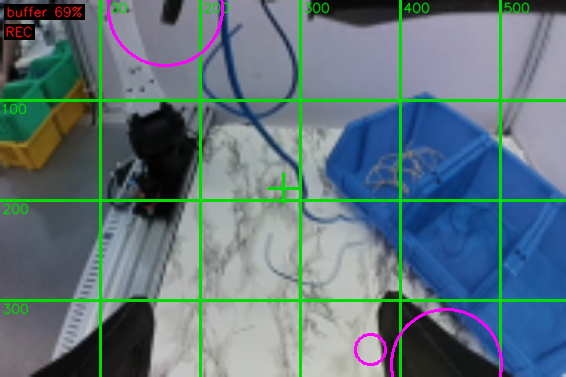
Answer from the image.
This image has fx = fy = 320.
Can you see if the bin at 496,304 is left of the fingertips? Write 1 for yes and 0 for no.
0
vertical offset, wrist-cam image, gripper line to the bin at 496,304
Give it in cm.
Should be 25.5 centimetres down.
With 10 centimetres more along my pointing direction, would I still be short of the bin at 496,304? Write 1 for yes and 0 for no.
1
